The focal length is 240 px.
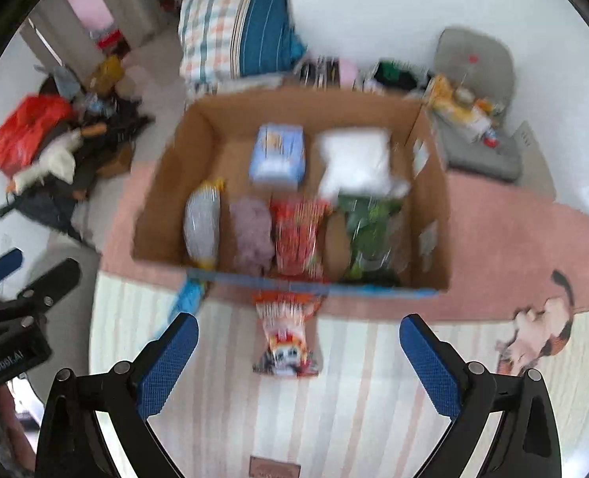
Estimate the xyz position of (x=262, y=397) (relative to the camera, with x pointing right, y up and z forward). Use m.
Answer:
(-0.042, -0.203, 0.263)

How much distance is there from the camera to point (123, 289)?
0.332 metres

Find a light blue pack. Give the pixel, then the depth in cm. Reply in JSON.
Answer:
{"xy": [277, 158], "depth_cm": 32.2}

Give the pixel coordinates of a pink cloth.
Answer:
[509, 230]

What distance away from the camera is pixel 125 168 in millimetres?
1329

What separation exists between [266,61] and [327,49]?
268 millimetres

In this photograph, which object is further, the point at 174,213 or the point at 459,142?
the point at 459,142

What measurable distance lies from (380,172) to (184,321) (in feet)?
0.895

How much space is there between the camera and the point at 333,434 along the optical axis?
236 millimetres

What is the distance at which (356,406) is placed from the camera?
0.246 m

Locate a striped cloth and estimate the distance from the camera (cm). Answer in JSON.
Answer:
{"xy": [359, 410], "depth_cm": 24.4}

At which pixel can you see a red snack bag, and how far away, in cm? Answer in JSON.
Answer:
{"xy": [297, 236], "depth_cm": 28.7}

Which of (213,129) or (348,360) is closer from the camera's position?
(348,360)

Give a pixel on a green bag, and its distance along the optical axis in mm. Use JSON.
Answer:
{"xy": [369, 230], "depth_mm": 264}

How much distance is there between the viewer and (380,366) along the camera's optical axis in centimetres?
26.1

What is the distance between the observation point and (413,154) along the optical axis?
291 mm

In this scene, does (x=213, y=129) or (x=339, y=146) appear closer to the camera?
(x=339, y=146)

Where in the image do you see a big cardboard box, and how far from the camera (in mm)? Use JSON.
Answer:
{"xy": [170, 199], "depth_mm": 298}

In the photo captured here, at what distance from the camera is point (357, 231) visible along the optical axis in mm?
268

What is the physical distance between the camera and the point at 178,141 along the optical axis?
0.298m

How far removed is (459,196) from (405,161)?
111mm

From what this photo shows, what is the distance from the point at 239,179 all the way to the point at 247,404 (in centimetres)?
32.4

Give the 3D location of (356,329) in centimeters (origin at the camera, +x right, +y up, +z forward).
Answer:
(7.7, -11.2, 28.1)
